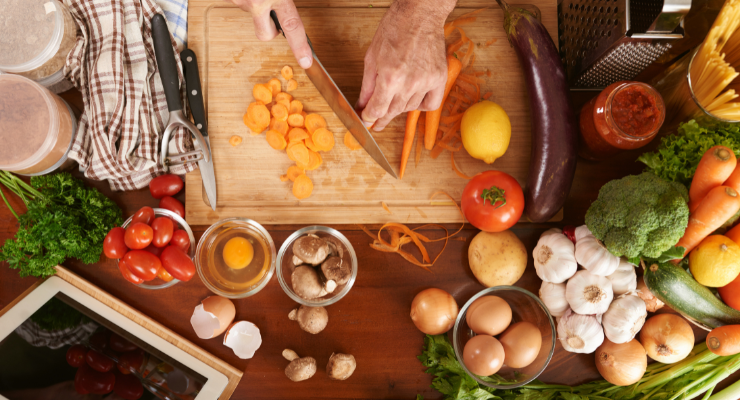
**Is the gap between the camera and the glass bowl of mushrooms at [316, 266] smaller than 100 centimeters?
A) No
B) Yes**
B)

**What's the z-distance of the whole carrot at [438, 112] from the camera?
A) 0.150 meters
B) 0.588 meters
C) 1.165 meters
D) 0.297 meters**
B)

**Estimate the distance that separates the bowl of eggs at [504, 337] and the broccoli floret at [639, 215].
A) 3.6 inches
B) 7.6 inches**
B)

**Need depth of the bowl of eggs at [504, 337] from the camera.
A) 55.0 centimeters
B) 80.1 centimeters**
A)

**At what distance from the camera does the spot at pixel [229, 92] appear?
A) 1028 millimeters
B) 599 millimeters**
B)

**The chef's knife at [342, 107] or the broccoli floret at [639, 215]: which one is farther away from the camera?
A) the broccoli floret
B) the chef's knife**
B)

